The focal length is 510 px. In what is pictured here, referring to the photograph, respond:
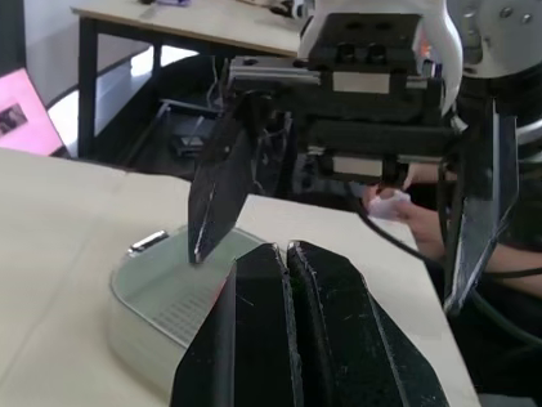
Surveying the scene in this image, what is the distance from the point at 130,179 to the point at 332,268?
60.6 centimetres

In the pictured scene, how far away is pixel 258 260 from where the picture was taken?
0.274 feet

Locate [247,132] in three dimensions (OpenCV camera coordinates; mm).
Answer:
(-8, -25, 182)

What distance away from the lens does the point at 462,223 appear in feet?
0.47

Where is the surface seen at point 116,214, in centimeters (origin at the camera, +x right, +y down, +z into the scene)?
(-17.9, 1.2, 57.7)

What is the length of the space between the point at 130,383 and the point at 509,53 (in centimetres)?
33.2

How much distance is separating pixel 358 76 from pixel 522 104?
14.8 centimetres

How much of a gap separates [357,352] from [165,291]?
0.39 metres

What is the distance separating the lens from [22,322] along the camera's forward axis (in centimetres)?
41.0

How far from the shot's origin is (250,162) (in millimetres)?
185

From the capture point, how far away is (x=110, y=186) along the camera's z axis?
24.85 inches

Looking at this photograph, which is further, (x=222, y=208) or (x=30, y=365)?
(x=30, y=365)

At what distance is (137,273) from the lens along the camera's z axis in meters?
0.40

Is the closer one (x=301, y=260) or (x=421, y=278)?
(x=301, y=260)

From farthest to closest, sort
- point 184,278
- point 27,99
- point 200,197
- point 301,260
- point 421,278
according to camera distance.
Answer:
1. point 27,99
2. point 421,278
3. point 184,278
4. point 200,197
5. point 301,260

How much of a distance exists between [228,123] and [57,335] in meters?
0.31

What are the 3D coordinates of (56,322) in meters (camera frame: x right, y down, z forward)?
(-0.183, 0.101, 0.418)

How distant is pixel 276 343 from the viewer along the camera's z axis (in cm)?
6.5

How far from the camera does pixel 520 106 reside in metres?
0.28

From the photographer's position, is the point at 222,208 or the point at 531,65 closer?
the point at 222,208

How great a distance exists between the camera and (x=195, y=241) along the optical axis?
0.17 m

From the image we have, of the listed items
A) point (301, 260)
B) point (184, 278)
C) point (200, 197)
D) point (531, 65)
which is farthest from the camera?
point (184, 278)
